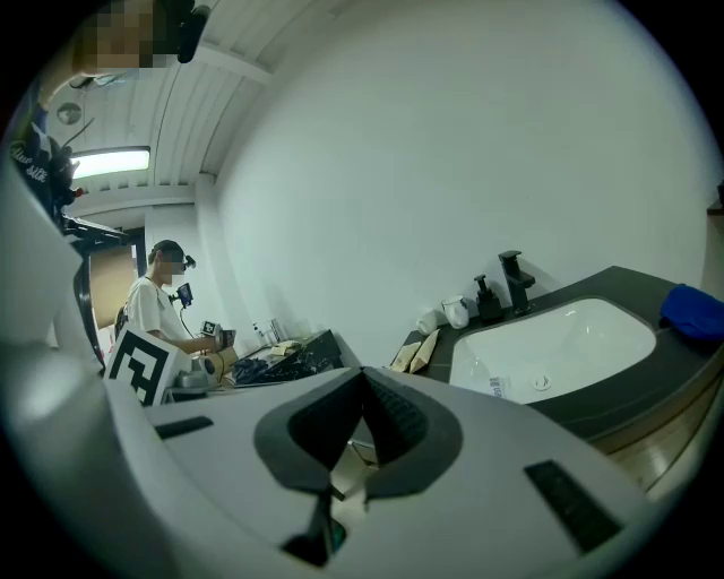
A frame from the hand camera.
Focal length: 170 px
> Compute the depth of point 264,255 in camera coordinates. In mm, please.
Maybe 988 mm.
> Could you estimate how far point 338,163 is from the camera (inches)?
Approximately 23.5 in.
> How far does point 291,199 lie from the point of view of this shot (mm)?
The camera is 767 mm from point 291,199.
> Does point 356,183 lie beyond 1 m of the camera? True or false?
false
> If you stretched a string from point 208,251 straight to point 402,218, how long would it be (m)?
Roughly 1.604 m in a straight line.
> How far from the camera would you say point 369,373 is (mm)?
It's roughly 95 mm from the lens.
